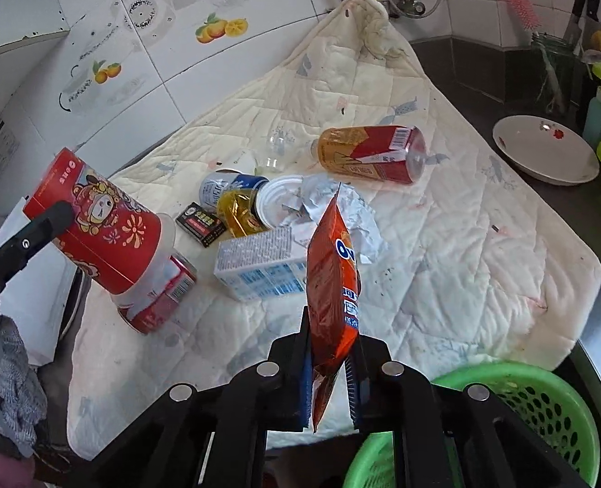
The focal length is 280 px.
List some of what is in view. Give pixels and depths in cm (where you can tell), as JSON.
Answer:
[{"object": "orange snack bag", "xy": [333, 282]}, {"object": "carton", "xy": [262, 268], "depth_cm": 26.1}, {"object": "green basket", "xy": [532, 410], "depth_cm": 19.9}, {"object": "bottle", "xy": [370, 154], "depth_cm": 32.5}, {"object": "can", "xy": [228, 183]}]

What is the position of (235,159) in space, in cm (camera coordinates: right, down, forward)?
(-10.7, -13.7, 43.6)

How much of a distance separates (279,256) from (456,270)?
173 millimetres

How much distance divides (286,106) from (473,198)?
0.352m

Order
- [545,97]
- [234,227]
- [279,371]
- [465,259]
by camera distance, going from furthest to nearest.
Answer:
[545,97]
[234,227]
[465,259]
[279,371]

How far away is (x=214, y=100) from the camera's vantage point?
502mm

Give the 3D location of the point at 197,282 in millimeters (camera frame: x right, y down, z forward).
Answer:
(-141, 52, 366)

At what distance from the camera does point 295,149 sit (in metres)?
0.476

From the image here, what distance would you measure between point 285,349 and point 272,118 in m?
0.487

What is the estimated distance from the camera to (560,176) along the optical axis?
25.4cm

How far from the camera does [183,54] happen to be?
0.418 meters

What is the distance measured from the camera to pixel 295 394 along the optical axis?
6.8cm

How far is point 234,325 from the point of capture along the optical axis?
0.991 ft

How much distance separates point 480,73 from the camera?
1.439 ft

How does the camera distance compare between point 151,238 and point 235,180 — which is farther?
point 235,180

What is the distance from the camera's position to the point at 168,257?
198 millimetres

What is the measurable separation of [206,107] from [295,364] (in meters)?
0.567

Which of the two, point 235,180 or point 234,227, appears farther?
point 235,180
